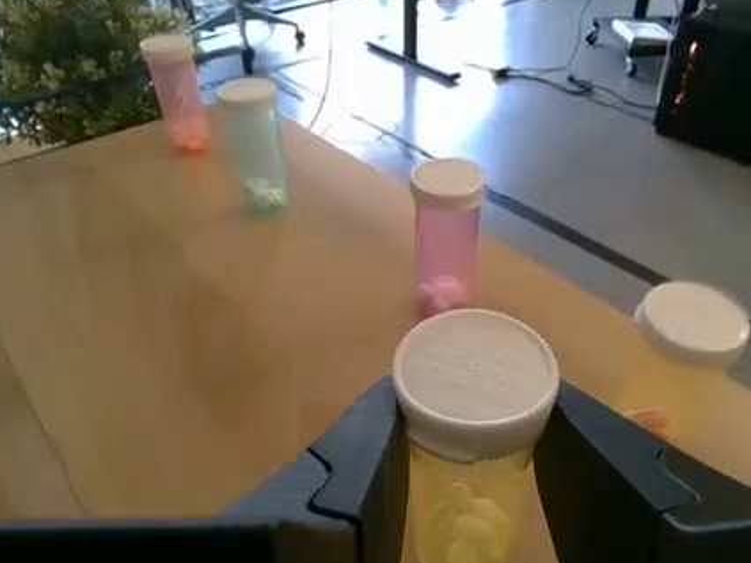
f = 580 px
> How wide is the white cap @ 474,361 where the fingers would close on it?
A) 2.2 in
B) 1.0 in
B
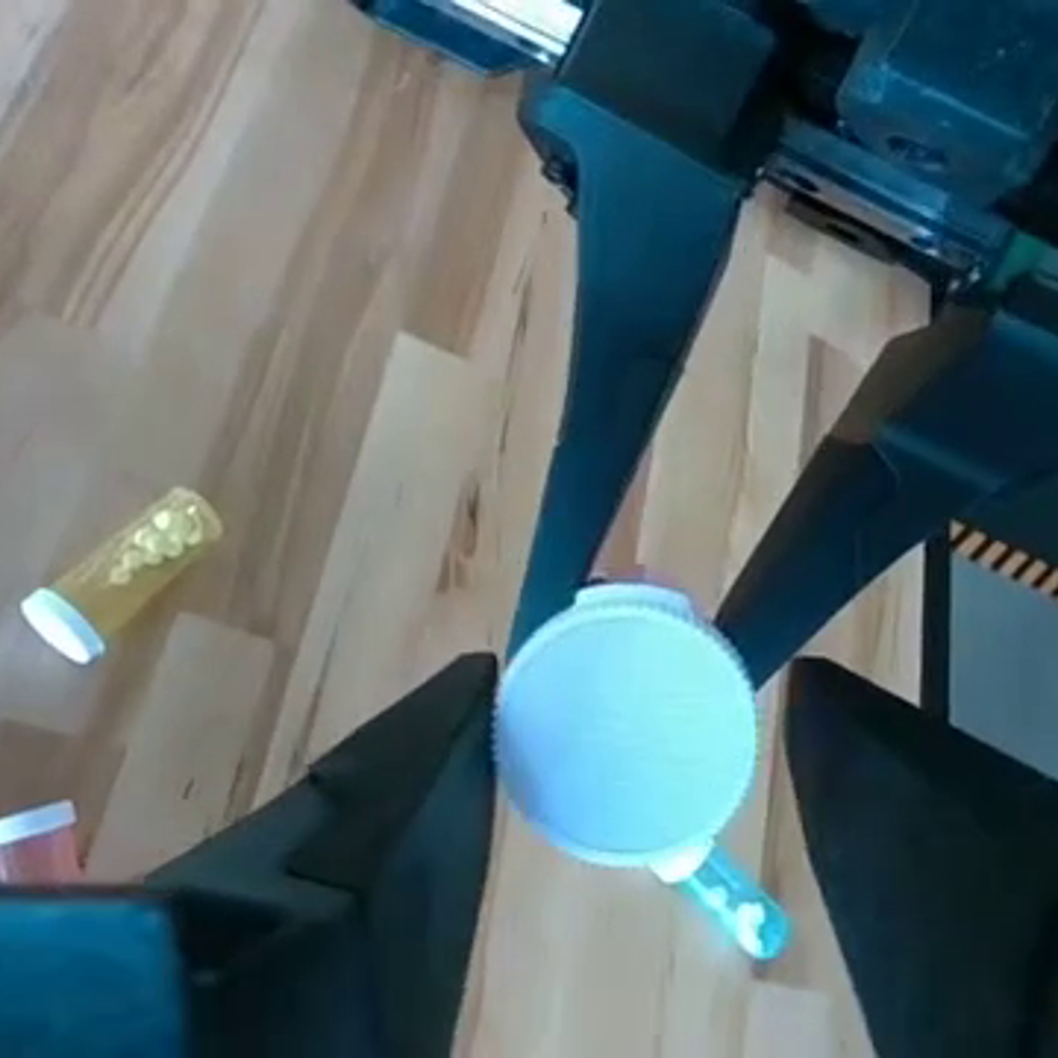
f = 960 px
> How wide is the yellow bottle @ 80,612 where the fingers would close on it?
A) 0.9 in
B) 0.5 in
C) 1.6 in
A
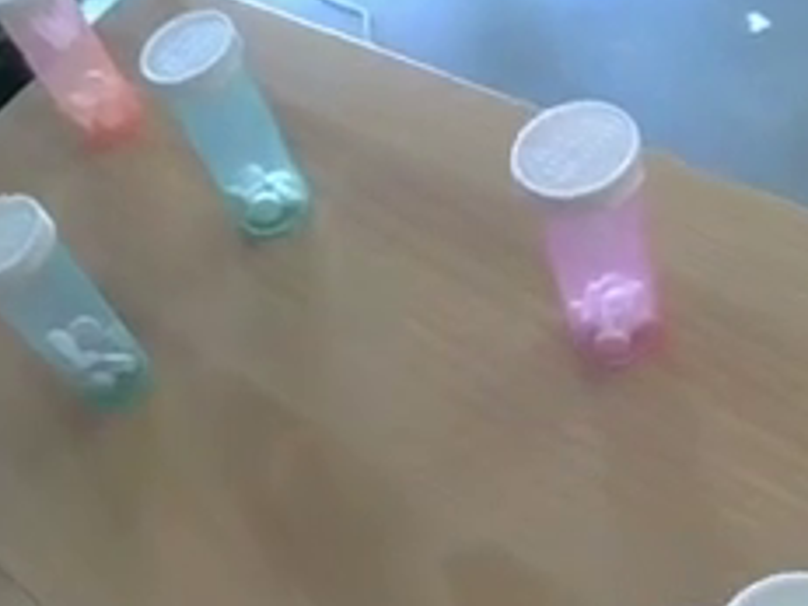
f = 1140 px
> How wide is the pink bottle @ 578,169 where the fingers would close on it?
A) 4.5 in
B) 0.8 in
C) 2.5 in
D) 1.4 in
B
